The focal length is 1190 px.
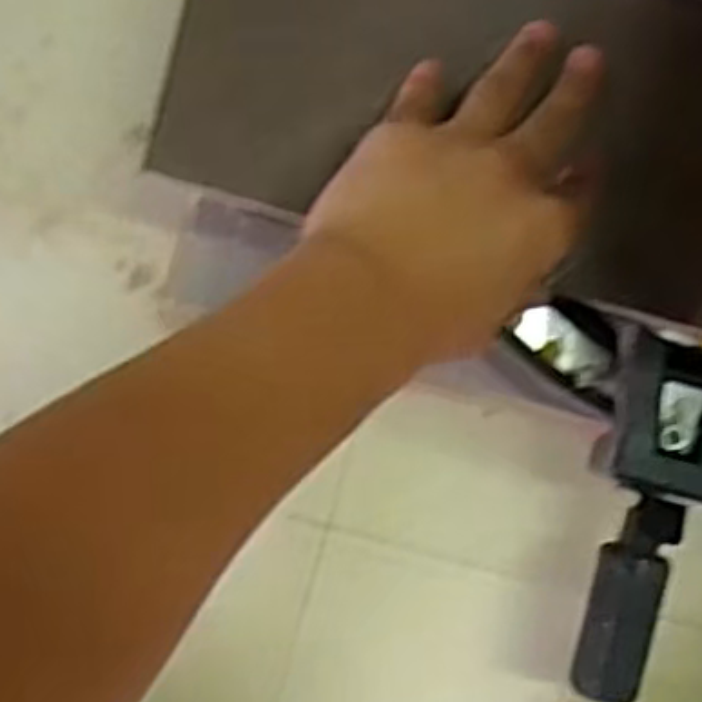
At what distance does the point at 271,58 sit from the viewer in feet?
1.741

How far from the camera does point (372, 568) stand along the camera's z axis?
0.646 meters

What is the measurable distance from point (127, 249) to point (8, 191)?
0.064m

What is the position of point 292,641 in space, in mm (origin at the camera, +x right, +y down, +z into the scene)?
(-31, 157, 641)

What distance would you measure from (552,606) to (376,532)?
10.6cm

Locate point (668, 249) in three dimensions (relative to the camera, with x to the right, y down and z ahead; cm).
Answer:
(14.5, -4.7, 53.1)

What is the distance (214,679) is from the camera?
0.638m

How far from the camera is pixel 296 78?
0.536 meters

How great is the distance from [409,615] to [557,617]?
83mm

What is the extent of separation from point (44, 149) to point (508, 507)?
0.987 ft

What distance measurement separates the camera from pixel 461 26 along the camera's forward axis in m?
0.540

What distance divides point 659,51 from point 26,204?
324 mm

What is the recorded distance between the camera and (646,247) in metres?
0.532

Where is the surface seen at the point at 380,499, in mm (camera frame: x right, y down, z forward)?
(16, 81, 642)

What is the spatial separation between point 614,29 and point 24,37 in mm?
293

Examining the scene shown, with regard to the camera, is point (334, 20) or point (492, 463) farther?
point (492, 463)

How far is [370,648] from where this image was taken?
0.650m

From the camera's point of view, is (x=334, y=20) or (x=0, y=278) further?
(x=0, y=278)

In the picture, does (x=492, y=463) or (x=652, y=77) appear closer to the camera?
(x=652, y=77)

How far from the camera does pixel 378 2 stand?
0.537m

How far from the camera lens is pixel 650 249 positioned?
532 millimetres
